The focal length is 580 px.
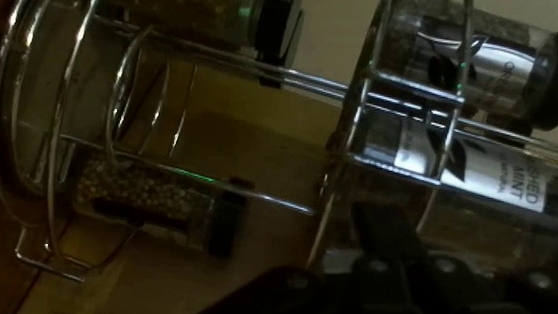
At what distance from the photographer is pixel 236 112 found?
16.23 inches

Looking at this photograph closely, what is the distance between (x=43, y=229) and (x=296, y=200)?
158 mm

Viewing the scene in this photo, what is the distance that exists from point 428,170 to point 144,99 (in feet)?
0.744

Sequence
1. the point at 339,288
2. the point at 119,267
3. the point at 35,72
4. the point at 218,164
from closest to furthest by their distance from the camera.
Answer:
1. the point at 339,288
2. the point at 35,72
3. the point at 119,267
4. the point at 218,164

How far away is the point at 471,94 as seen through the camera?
0.227 meters

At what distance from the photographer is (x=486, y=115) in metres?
0.240

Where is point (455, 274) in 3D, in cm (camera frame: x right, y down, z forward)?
(3.8, 2.5, 12.5)

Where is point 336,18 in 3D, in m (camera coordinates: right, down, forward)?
(0.062, -0.150, 0.628)

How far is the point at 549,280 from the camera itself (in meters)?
0.120

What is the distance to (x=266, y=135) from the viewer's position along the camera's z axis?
407 millimetres

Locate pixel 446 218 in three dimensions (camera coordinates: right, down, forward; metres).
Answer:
(0.061, 0.022, 0.212)

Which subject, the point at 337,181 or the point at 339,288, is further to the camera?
the point at 337,181

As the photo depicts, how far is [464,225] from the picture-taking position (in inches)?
8.35

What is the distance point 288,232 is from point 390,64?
0.179m

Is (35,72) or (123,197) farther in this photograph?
(123,197)

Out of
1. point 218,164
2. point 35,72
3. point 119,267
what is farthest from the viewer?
point 218,164

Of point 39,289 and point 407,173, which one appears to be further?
point 39,289

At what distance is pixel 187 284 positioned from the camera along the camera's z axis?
345 millimetres

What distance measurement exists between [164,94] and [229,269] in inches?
4.97

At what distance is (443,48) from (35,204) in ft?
0.660

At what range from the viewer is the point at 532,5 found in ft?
2.207

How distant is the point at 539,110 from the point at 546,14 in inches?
19.87

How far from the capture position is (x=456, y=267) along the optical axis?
0.127 meters
